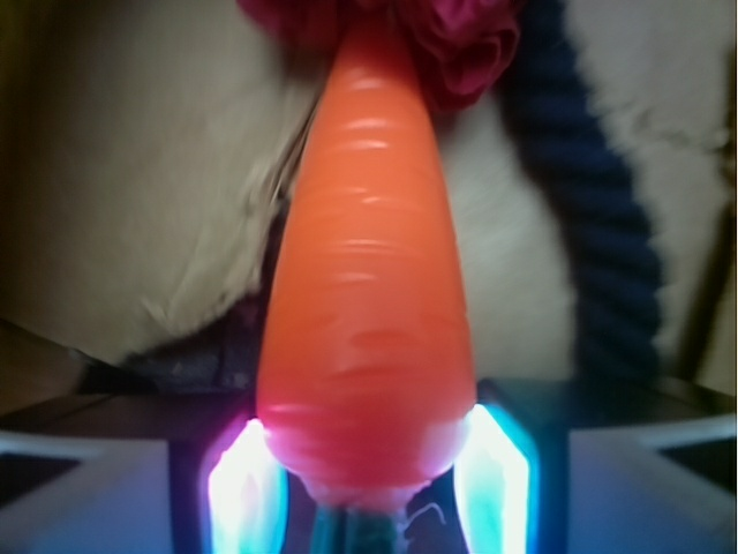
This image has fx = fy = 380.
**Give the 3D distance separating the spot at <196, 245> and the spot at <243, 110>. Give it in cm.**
Approx. 3.3 cm

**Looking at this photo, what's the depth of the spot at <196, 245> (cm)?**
Approx. 8.7 cm

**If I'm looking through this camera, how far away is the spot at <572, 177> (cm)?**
Approx. 7.6 cm

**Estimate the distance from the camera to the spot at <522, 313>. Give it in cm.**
Approx. 8.9 cm

